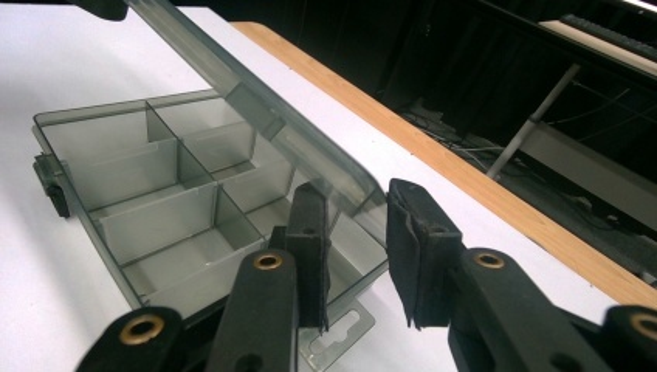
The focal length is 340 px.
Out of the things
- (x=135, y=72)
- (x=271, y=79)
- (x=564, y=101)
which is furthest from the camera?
(x=564, y=101)

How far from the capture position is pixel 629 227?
5.484 ft

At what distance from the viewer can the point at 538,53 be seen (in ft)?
5.469

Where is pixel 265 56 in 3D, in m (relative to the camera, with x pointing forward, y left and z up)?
(0.454, 0.084, 0.175)

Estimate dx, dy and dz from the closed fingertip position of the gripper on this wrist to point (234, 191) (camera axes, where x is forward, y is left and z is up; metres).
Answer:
(0.103, 0.068, 0.003)

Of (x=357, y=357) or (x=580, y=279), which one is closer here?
(x=357, y=357)

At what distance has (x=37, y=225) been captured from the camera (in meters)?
0.194

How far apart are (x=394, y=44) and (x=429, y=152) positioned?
3.650 feet

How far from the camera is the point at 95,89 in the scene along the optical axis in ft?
0.984

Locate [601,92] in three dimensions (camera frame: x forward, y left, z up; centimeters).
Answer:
(140.9, -115.5, 39.5)

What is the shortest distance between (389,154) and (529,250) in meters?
0.159

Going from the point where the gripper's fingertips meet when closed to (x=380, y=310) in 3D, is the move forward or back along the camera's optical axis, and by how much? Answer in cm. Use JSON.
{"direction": "forward", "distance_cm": 10.6}

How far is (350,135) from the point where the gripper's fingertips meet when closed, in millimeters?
259

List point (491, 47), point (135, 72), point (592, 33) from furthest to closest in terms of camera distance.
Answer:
point (491, 47)
point (592, 33)
point (135, 72)

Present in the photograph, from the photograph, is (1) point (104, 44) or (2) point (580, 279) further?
(1) point (104, 44)

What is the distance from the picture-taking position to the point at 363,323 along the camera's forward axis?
6.63 inches

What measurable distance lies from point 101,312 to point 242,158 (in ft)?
0.475

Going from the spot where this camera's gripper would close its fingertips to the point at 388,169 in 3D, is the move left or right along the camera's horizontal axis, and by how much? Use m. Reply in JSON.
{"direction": "right", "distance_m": 0.051}

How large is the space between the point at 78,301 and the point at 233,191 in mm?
97

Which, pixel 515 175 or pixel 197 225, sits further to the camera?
pixel 515 175

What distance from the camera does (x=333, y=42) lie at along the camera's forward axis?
1.489m

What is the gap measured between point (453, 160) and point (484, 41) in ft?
5.469

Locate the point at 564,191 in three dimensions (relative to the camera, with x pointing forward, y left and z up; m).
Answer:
(1.802, -1.276, -0.029)

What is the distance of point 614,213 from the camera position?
5.542 feet

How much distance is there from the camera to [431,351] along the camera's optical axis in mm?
208

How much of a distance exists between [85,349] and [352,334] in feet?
0.413

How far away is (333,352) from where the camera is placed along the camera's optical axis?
0.155m
